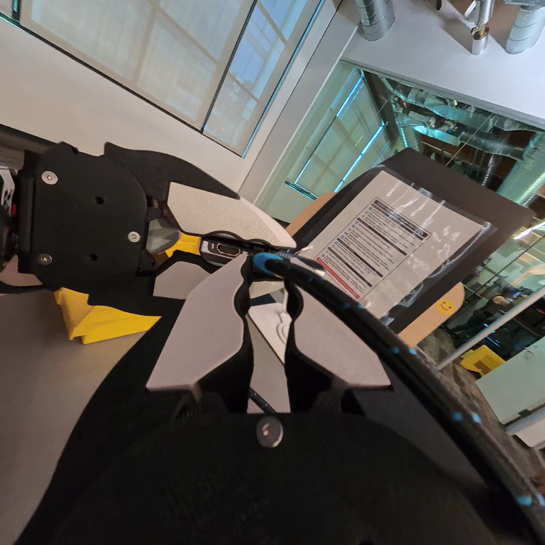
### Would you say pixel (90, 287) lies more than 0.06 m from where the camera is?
yep

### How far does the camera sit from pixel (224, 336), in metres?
Its depth is about 0.078 m.

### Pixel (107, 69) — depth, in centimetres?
Roughly 202.4 cm from the viewpoint.

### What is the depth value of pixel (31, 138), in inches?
Looks like 77.5 in.

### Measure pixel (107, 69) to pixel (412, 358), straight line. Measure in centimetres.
Best guess: 306.8 cm.

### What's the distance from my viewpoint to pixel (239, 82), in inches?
The camera is 108.1 in from pixel (239, 82).

